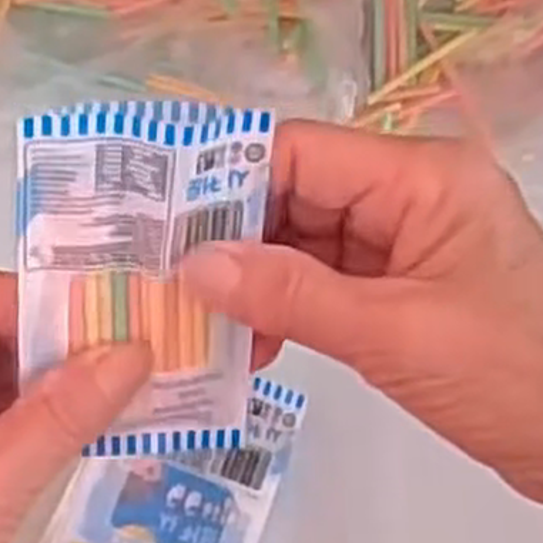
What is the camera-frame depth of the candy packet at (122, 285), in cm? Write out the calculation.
Edge pixels: (140, 101), (140, 456)
Physical size parallel to the image plane ~ 9.1 cm
Size in the image = 456 - 101 = 355 px
Focal length ~ 1100 px
Distance = focal length * physical size / size in the image = 1100 * 9.1 / 355 = 28.2 cm
